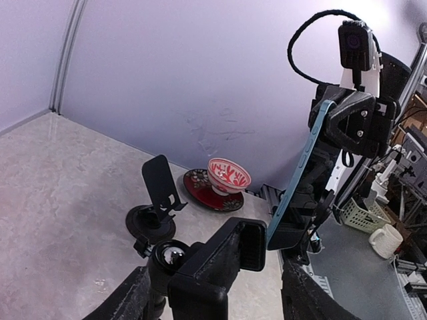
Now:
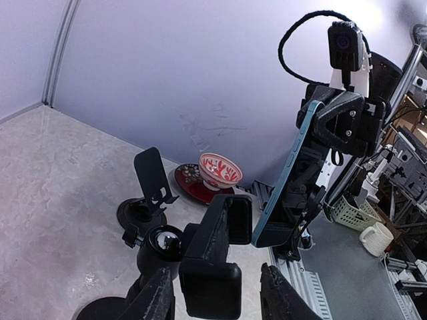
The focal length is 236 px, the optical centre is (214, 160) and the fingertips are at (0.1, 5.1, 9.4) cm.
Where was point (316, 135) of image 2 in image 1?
[328, 135]
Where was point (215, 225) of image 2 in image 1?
[218, 247]
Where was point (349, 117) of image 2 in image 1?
[361, 117]
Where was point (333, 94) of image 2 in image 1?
[344, 94]
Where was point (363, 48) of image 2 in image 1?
[373, 47]
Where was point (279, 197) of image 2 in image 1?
[290, 199]
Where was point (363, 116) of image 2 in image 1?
[374, 116]
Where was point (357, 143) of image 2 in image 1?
[369, 144]
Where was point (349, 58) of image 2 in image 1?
[360, 57]
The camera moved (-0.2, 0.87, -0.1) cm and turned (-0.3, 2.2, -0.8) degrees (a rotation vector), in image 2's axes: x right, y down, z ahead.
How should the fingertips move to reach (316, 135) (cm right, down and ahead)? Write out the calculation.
Match in image 1: (328, 135)
Lens distortion: too large to triangulate
Depth by eye ≈ 19.0 cm
Right of the camera ≈ 8.8 cm
Down from the camera ≈ -2.1 cm
Offset = (right, down, depth) - fingertips = (8.8, -2.1, 19.0) - (0.1, 5.1, 9.4) = (8.7, -7.2, 9.6) cm
Between the fingers? no
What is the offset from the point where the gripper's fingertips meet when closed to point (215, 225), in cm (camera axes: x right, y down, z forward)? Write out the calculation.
Match in image 1: (218, 247)
Lens distortion: small
Without the rotation = (218, 247) rotated by (0.3, -2.2, 0.8) degrees = (208, 246)
Shift in y = 246 - 225 = 21 px
Pixels from centre = 246 - 160 = 86 px
Depth = (focal length * move down - pixels from centre * move ahead) / shift = (236 * 0.87 - 86 * (-0.1)) / 21 = (205.32 - (-8.6)) / 21 = 213.92 / 21 = 10.2 cm
Right of the camera = (x - centre x) * depth / focal length = (215 - 214) * 10.2 / 236 = 0.0 cm
Down from the camera = (y - centre y) * depth / focal length = (225 - 160) * 10.2 / 236 = 2.8 cm
Offset = (right, down, depth) - fingertips = (0.0, 2.8, 10.2) - (0.1, 5.1, 9.4) = (-0.1, -2.3, 0.8) cm
Between the fingers? no
